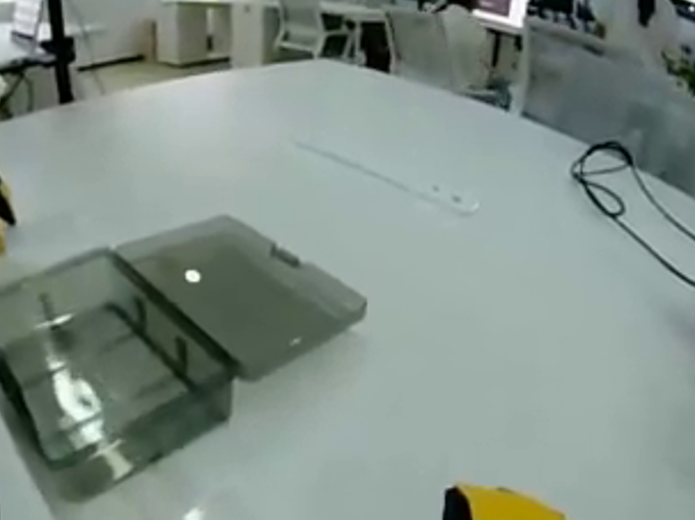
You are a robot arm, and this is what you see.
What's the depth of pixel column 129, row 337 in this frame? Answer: 31.8 centimetres
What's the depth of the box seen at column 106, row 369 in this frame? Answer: 28.8 centimetres
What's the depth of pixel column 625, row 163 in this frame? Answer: 91.9 centimetres
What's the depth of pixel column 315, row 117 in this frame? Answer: 81.6 centimetres
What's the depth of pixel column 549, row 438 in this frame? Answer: 30.0 centimetres
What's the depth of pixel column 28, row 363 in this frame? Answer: 27.6 centimetres
